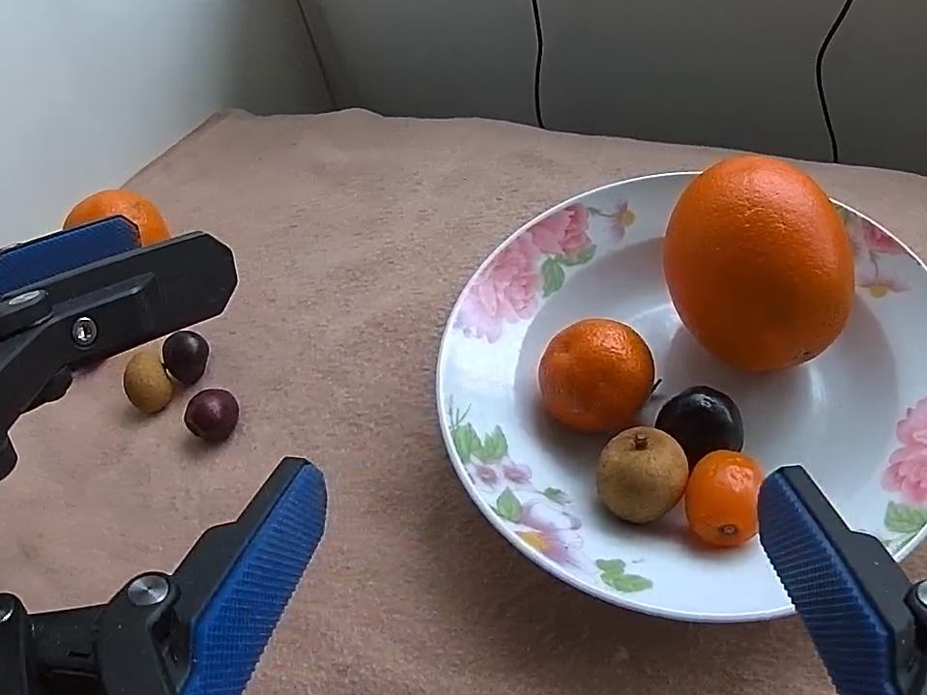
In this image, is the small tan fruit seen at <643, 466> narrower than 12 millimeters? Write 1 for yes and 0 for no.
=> 0
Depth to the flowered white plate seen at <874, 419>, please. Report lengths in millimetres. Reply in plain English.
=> The range from the camera to the flowered white plate seen at <874, 419> is 171 millimeters.
